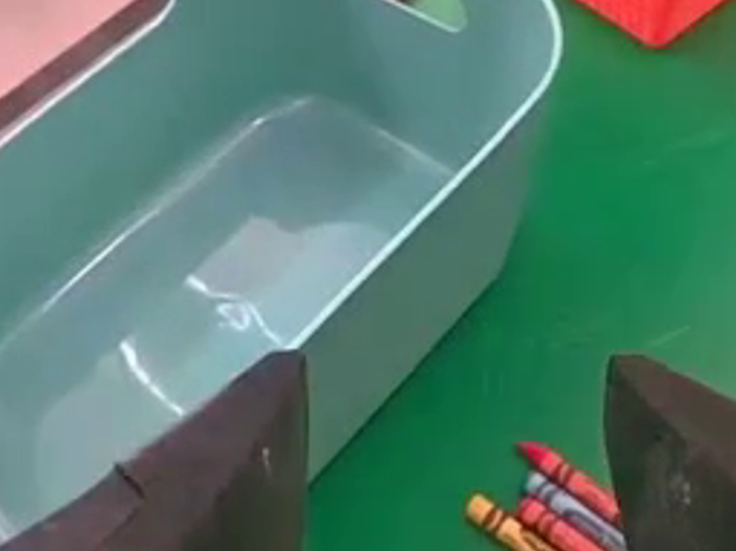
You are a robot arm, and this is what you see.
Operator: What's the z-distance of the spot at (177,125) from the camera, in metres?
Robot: Approximately 0.425 metres
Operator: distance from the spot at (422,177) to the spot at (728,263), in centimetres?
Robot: Approximately 13.5 centimetres
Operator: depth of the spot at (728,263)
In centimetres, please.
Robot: Approximately 38.1 centimetres
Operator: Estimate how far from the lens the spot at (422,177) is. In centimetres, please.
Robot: Approximately 42.0 centimetres
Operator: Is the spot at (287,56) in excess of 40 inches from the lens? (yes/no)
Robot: No
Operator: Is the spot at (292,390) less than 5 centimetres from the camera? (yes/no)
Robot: No
